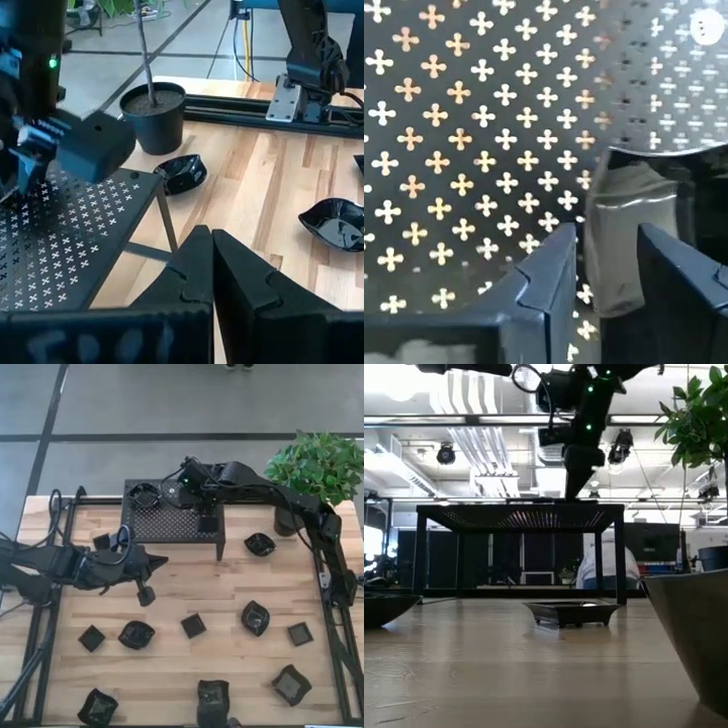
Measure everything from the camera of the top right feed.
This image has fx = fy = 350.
**Checking: how far is the glossy mini plate at (690, 222) from my camera right now? A rough figure will do. Don't use digits.**
One hundred fifty millimetres

**I'd like the distance from the camera to the spot at (597, 272). A rough figure will do. Don't use digits.**
One hundred forty-six millimetres

**Given the spot at (460, 190) and the spot at (704, 243), return the one farther from the camera.**
The spot at (704, 243)

**Depth estimate for the spot at (507, 267), please. A rough figure will do. Don't use digits.**
One hundred thirty-five millimetres

**The spot at (653, 120) closer than 350 millimetres to the lens?**
Yep

**Need depth of the spot at (595, 118) from the camera. A rough figure will do. Don't use digits.**
One hundred forty millimetres

